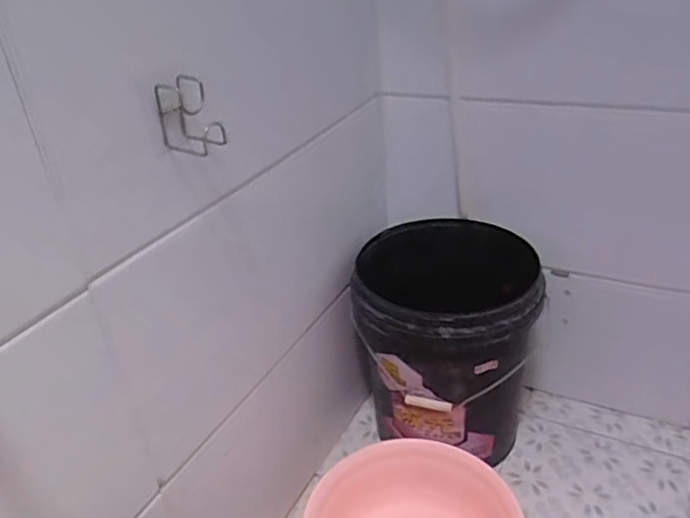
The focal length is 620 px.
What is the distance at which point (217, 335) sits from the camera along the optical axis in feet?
3.465

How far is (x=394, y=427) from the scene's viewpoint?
1105mm

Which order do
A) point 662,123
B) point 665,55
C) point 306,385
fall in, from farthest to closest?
point 306,385, point 662,123, point 665,55

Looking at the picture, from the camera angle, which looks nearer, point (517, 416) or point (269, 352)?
point (269, 352)

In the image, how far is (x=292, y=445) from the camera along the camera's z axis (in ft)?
3.791

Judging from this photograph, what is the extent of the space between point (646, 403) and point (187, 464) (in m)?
0.885

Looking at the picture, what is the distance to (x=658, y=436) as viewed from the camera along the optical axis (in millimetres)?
1141

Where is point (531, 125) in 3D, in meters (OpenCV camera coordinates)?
(0.323, -0.231, 1.063)

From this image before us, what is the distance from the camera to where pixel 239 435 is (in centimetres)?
109.0

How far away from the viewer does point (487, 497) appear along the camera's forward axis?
3.342 ft

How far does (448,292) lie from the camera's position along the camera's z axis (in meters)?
1.219

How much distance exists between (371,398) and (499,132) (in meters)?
0.579

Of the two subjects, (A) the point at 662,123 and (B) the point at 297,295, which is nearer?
(A) the point at 662,123

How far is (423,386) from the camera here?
3.268 feet

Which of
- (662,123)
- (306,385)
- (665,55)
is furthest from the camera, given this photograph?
(306,385)

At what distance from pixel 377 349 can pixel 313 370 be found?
192 millimetres

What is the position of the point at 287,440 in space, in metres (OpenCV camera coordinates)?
(-0.108, 0.339, 1.150)

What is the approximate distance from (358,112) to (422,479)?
71.5 cm

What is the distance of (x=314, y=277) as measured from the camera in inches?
43.74

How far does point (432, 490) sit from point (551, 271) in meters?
0.451

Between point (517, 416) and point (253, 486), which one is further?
point (517, 416)

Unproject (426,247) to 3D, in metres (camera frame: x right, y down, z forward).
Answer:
(0.154, -0.021, 1.166)

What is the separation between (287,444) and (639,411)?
2.289 feet
